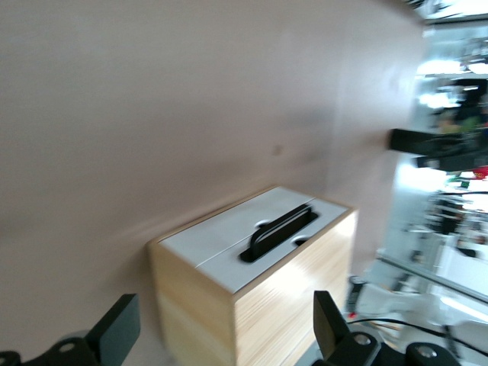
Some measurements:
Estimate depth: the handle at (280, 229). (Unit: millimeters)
493 mm
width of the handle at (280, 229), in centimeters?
4.0 cm
